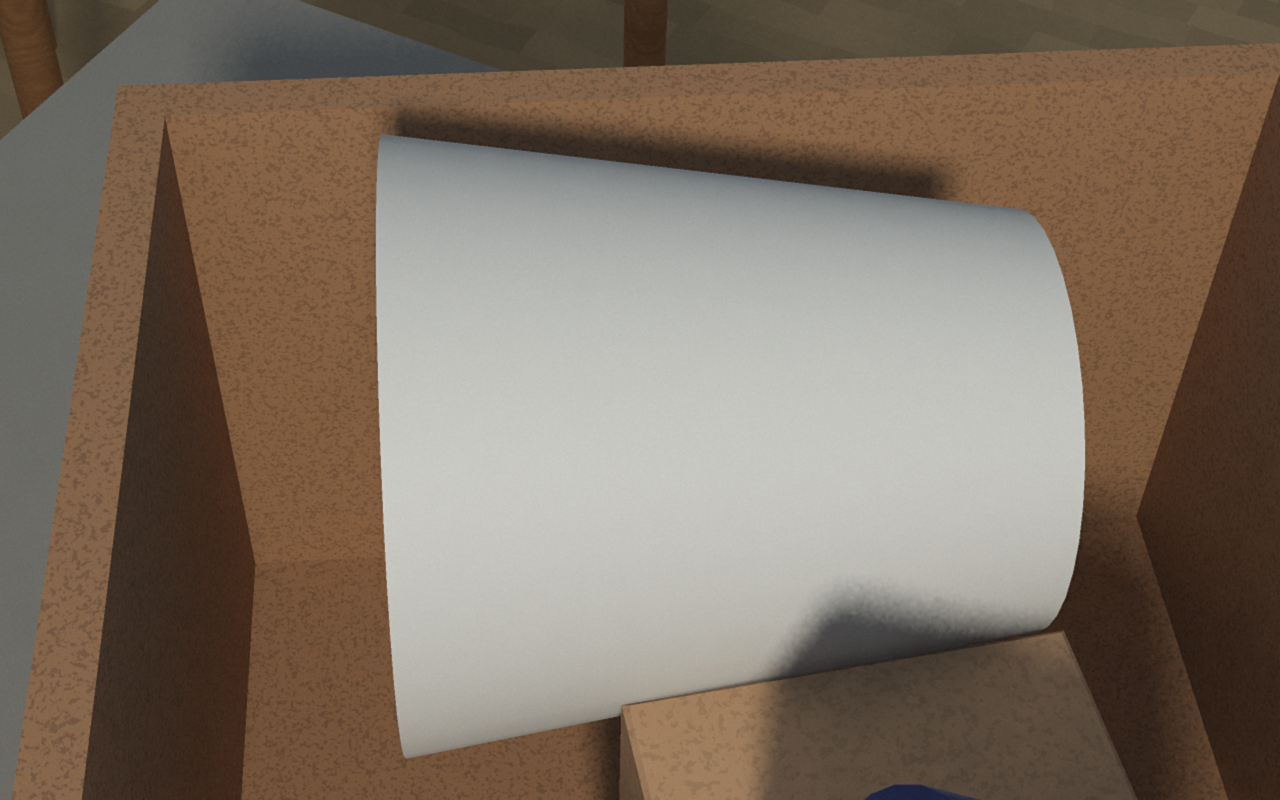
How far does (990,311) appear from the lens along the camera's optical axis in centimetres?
26.2

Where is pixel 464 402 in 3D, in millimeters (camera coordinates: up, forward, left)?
(0, 243, 22)

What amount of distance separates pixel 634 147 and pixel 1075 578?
0.463ft

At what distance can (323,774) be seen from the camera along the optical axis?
371 millimetres

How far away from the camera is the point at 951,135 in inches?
13.16

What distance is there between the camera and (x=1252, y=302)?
1.138 ft

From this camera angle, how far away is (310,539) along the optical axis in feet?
1.31

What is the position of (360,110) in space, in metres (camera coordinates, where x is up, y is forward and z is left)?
(0.047, 0.320, 0.045)

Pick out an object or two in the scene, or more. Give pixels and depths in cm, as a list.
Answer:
- cup (703, 432): 24.9 cm

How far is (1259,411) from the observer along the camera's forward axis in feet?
1.14

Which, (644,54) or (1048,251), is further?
(644,54)

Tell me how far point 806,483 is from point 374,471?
0.498 feet

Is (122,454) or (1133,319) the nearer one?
(122,454)

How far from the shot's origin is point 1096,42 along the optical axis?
1624 millimetres

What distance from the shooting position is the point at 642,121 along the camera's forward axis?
32.6 cm

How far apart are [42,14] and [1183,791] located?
36.32 inches

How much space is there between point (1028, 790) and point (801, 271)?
0.07 metres

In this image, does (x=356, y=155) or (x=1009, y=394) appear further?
(x=356, y=155)
